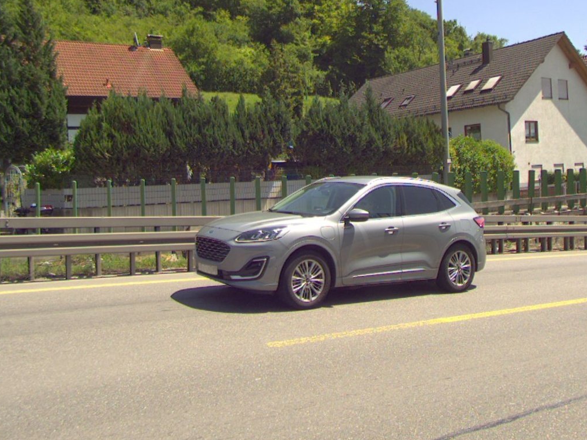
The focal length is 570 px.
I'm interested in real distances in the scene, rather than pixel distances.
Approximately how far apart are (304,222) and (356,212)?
0.81 meters

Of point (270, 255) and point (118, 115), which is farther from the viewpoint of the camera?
point (118, 115)

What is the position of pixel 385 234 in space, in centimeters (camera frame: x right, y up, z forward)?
(122, -18, 772)

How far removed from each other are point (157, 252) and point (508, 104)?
31.2 m

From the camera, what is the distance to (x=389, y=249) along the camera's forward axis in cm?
779

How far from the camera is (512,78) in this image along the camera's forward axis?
116ft

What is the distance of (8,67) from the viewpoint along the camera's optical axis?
67.1ft

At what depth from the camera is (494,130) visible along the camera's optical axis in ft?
117

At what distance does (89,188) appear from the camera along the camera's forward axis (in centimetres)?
1834

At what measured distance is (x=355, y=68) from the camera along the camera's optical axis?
6605 cm

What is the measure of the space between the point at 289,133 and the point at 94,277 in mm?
14448

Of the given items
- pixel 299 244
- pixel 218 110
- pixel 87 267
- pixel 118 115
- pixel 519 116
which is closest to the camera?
pixel 299 244

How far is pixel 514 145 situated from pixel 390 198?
1171 inches

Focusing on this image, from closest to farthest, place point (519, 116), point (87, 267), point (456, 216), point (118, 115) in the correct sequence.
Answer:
point (456, 216)
point (87, 267)
point (118, 115)
point (519, 116)

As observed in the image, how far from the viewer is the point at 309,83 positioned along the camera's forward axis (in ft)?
210

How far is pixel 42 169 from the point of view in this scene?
18.4m

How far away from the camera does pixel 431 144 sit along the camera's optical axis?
25.7 m

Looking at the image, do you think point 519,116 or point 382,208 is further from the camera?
point 519,116

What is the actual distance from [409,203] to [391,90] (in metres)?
38.4

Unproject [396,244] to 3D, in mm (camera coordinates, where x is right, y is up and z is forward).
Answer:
(1394, -315, 7863)

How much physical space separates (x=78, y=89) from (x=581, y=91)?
33.9 meters

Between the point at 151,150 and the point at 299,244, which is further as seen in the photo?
the point at 151,150

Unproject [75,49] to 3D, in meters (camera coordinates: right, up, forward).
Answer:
(-12.72, 9.57, 32.23)
